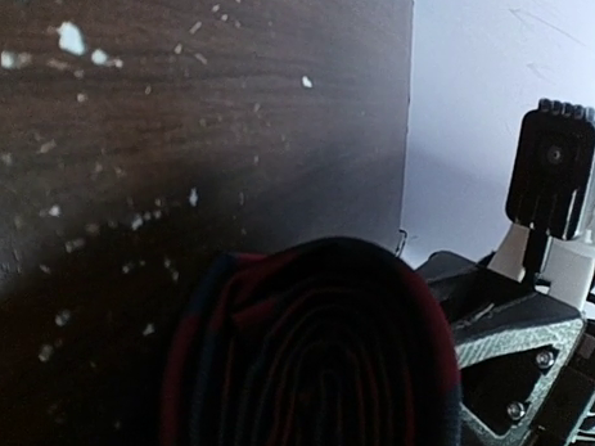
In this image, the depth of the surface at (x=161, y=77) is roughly 2.9 in.
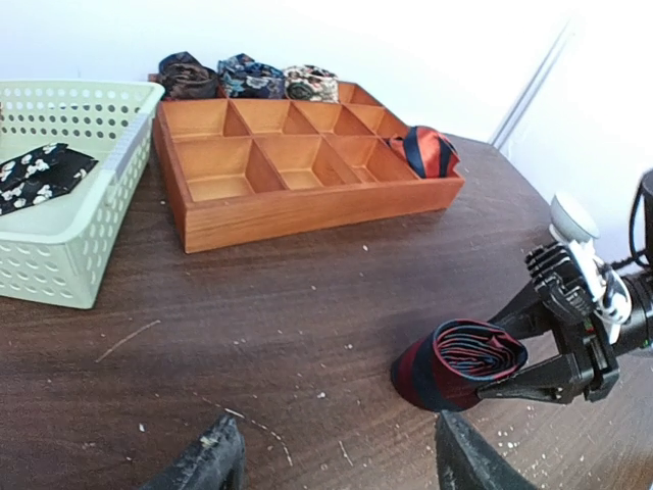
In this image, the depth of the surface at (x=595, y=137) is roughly 22.0 in.
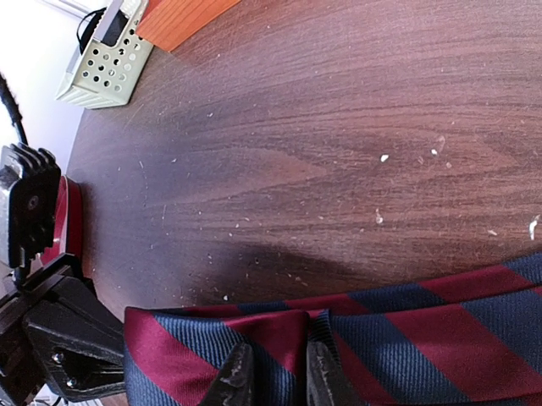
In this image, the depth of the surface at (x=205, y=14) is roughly 8.9 in.
